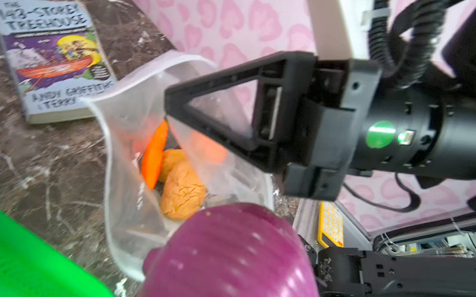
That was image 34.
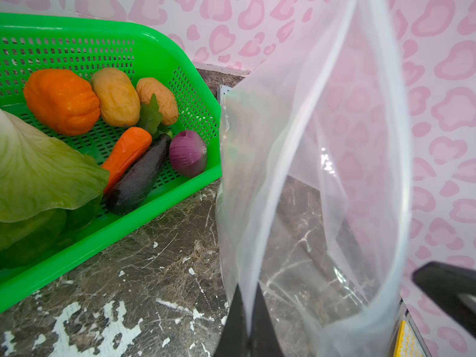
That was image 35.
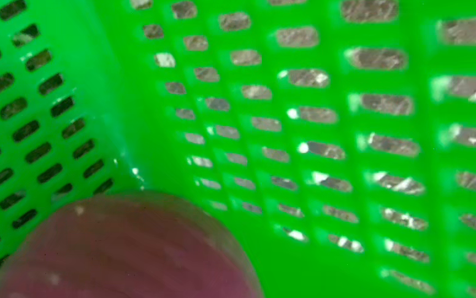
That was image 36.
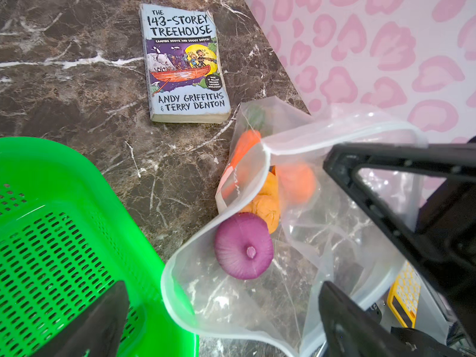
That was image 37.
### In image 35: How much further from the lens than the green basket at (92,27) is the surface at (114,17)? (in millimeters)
92 mm.

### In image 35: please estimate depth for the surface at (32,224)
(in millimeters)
181 mm.

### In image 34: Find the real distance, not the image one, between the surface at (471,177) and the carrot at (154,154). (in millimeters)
322 mm.

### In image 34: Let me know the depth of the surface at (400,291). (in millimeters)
303 mm.

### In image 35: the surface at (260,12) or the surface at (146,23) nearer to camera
The surface at (146,23).

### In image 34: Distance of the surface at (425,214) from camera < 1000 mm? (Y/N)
Y.

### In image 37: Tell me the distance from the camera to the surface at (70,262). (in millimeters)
223 mm.

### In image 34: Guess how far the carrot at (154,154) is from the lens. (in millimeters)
325 mm.

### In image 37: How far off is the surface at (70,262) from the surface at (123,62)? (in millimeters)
284 mm.

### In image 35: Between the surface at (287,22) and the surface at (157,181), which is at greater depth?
The surface at (287,22).

